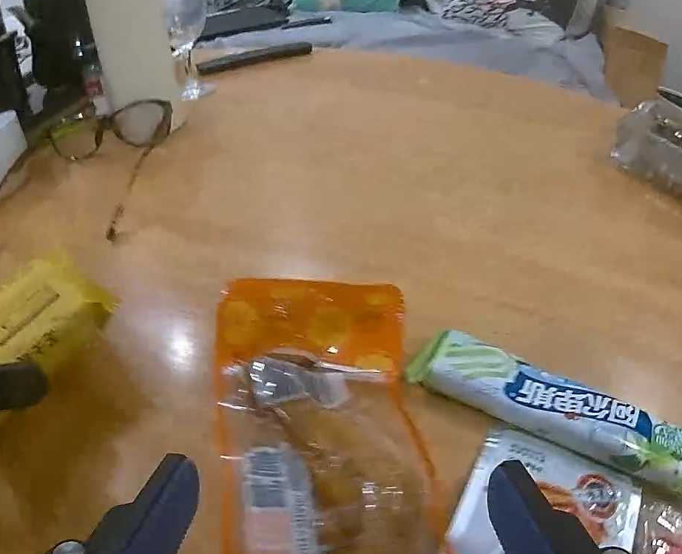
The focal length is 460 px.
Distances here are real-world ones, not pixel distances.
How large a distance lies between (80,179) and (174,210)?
12.7 centimetres

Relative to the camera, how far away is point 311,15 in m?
1.295

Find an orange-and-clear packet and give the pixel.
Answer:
(317, 470)

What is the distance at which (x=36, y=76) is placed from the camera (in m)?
0.458

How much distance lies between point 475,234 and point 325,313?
114mm

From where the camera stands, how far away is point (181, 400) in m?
0.175

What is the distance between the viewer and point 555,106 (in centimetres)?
42.0

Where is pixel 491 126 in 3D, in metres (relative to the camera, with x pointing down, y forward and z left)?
(-0.133, 0.367, -0.129)

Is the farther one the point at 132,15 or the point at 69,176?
the point at 69,176

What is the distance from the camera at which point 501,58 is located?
96.2cm

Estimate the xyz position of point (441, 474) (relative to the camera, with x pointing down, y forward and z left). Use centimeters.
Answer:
(7.0, 14.9, -3.6)

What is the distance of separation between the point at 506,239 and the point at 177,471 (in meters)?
0.215

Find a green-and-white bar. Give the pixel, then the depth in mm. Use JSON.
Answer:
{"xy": [561, 411], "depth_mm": 149}

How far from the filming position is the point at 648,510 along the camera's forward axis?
0.125 meters

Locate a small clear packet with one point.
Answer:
[680, 537]

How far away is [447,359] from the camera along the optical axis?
6.65 inches

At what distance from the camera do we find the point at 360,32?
1.075 metres

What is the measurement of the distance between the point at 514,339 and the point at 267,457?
12.0cm

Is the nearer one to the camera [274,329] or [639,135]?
[274,329]

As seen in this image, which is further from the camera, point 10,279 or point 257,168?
point 257,168
